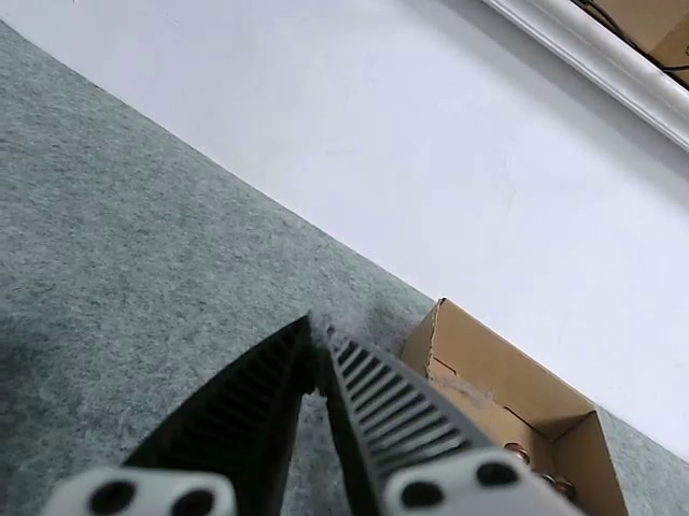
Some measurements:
- What's the range from the camera to the point at 633,98 (cm)? Leave out the unit.
= 37.9
- The box located at 484,372: more than 60 centimeters from the lens or not?
= no
- Compare the point at 278,297 with the white wall located at 355,130: which one is closer to the camera?
= point at 278,297
- What's the depth to the point at 219,27 (cm)? Leave out the unit.
= 42.0
- I need to know if the point at 508,423 is closer than 25 centimeters to the camera.
= no
- In this photo, does the point at 64,252 lie less than 10 centimeters from the point the shot was taken from?
= no
- How far is the white wall located at 355,130 to the box located at 484,372 (cm)? Leave out the unit.
= 23.7
